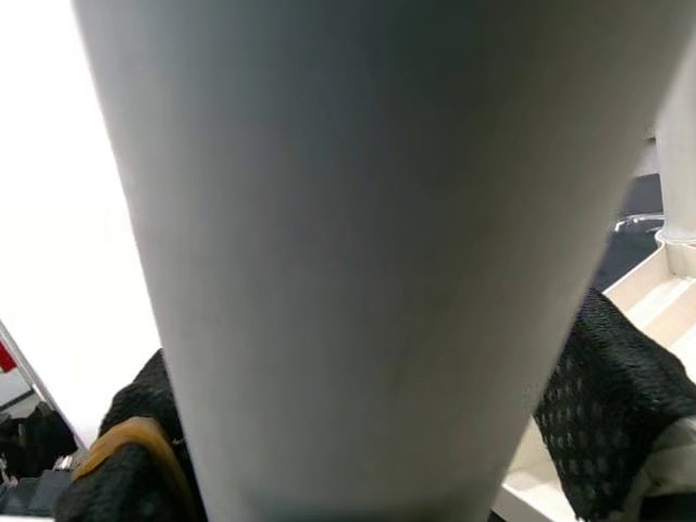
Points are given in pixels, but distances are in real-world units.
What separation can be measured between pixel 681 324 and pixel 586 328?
364 mm

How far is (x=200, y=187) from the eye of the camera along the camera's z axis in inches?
1.74

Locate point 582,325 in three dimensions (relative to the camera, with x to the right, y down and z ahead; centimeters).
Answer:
(3.4, 1.0, 6.4)

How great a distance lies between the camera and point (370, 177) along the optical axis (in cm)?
4.0

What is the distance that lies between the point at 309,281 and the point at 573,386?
45 mm

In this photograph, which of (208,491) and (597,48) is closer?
(597,48)

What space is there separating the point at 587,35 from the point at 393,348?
34mm

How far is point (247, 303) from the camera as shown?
0.05 metres

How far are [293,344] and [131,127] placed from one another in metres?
0.03

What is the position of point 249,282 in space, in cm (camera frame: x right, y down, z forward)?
(-1.0, 0.3, 4.6)

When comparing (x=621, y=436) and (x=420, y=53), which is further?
(x=621, y=436)

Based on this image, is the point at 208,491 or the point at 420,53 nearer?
the point at 420,53

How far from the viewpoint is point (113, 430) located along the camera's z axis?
6.0 centimetres

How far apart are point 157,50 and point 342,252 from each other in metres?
0.03

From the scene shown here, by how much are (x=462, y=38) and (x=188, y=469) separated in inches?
2.51

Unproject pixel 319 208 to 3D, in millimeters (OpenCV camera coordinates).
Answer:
(-3, -5, 41)

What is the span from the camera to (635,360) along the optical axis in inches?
2.29

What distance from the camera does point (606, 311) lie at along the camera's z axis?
0.07 meters

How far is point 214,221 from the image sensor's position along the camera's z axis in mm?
45

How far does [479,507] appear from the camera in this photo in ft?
0.20

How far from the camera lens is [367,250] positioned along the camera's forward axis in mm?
43
